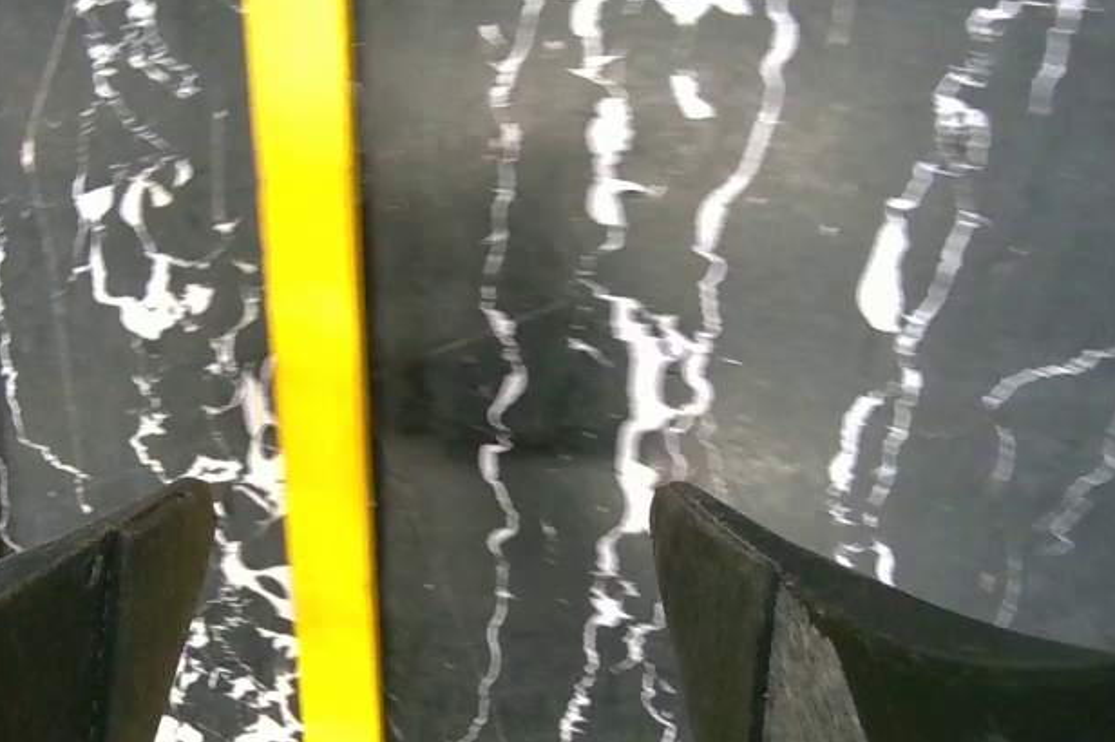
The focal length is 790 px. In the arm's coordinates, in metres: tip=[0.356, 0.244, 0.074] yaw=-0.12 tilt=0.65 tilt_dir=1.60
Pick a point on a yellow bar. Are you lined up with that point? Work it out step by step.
Yellow bar: pixel (321, 201)
Spot straight below the gripper: (458, 423)
Error right in the picture ≈ -0.030 m
Error up in the picture ≈ 0.055 m
Picture right, in the arm's axes = (cos(yaw), sin(yaw)) = (cos(-0.12), sin(-0.12)) = (0.993, -0.120)
Picture up, in the arm's axes = (-sin(yaw), cos(yaw)) = (0.120, 0.993)
Move = error right · picture right + error up · picture up = -0.030 · (0.993, -0.120) + 0.055 · (0.120, 0.993) = (-0.023, 0.058) m
New position = tip + move = (0.356, 0.244) + (-0.023, 0.058) = (0.333, 0.302) m
Length of the move = √((-0.023)² + 0.058²) = 0.062 m
Lined up (within 0.02 m)? 0.062 ≥ 0.02, so no
